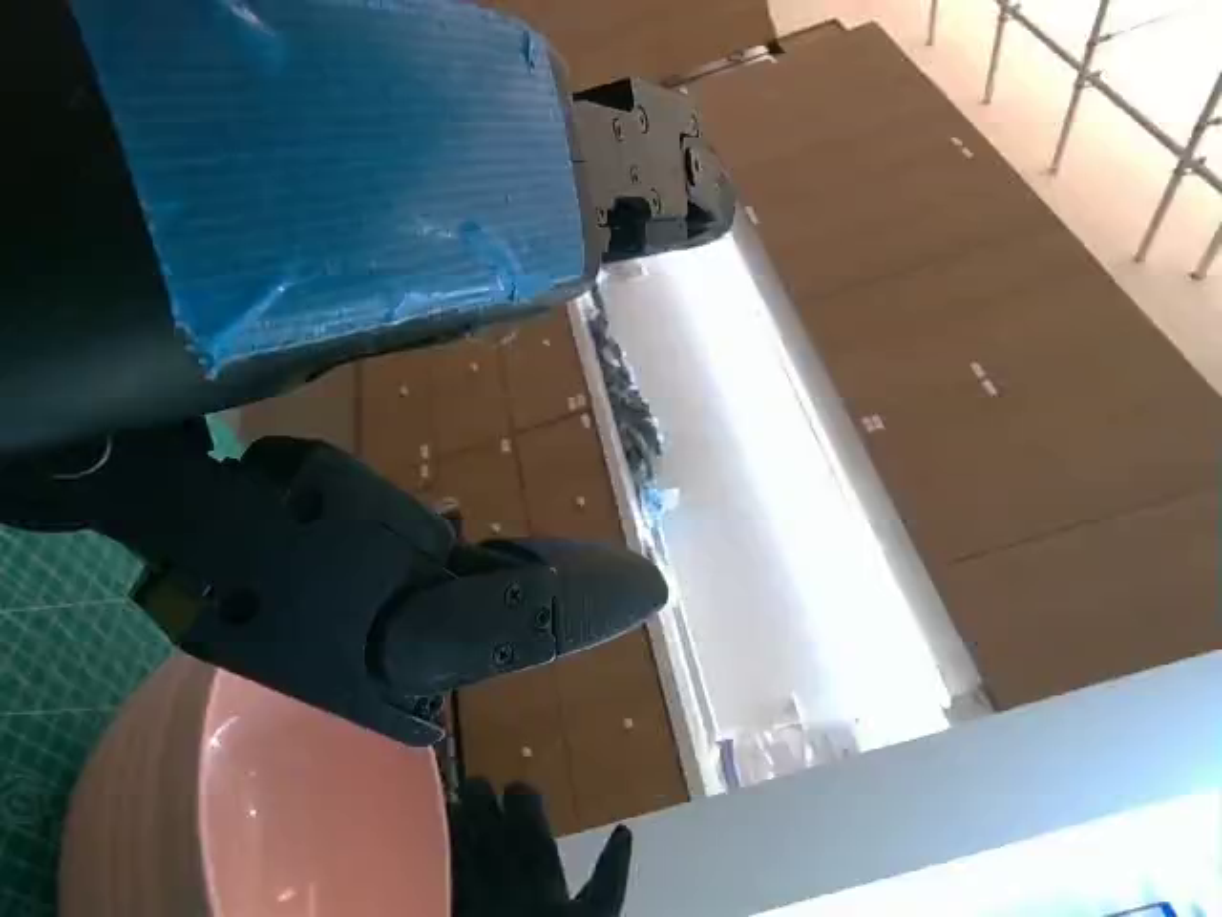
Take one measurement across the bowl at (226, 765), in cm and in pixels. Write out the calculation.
Physical size: about 15.7 cm
Edges: (79, 785), (440, 785)
Size in the image = 440 - 79 = 361 px
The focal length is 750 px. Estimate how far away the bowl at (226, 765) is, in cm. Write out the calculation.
Depth = focal length * physical size / size in the image = 750 * 15.7 / 361 = 32.6 cm
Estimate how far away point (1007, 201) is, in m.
2.475
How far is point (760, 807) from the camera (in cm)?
101.4
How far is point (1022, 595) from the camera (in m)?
1.718
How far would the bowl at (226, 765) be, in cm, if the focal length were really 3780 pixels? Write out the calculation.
Depth = focal length * physical size / size in the image = 3780 * 15.7 / 361 = 164.4 cm
